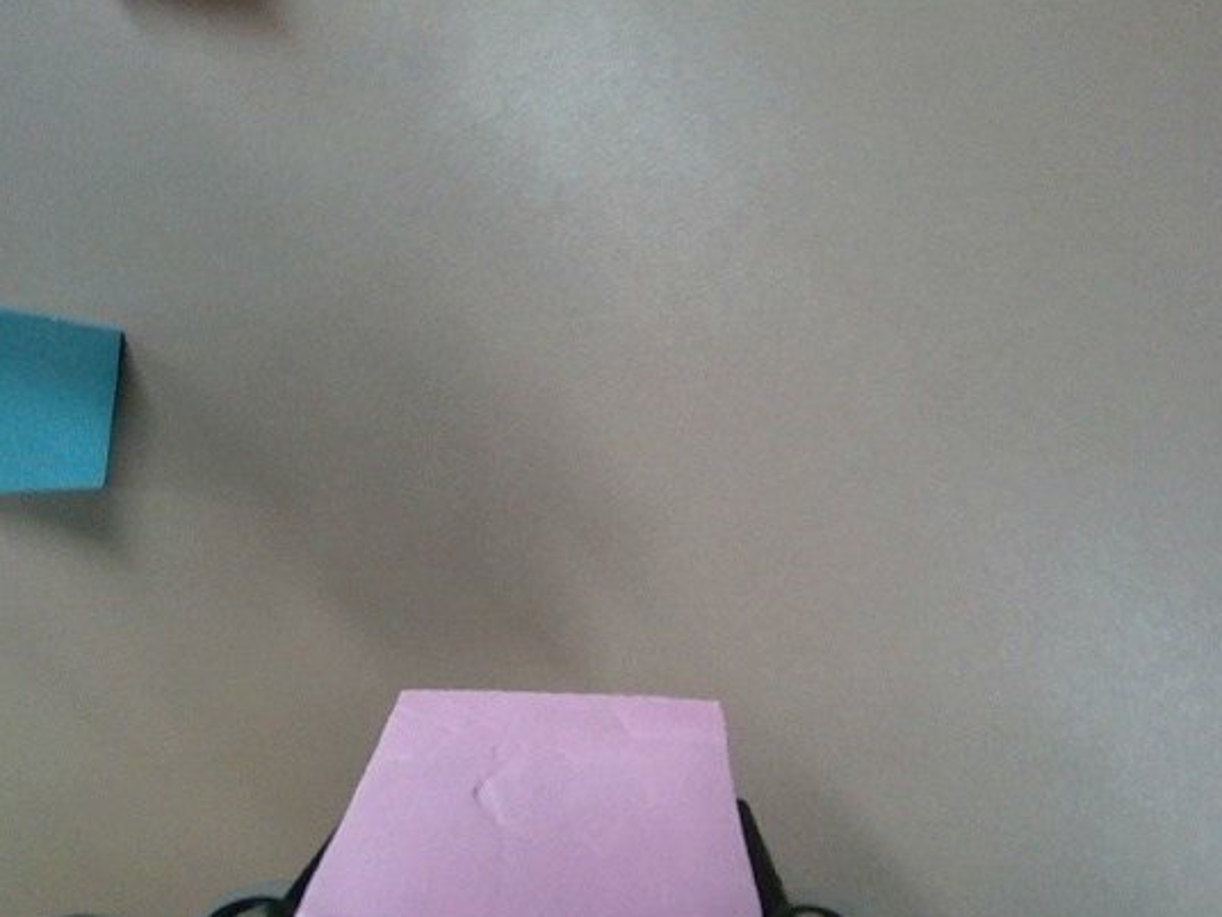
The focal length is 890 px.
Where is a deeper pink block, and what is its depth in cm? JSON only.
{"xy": [534, 899], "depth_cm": 11.5}
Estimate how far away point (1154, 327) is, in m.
0.257
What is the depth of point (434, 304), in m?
0.299
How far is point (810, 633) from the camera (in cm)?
28.4
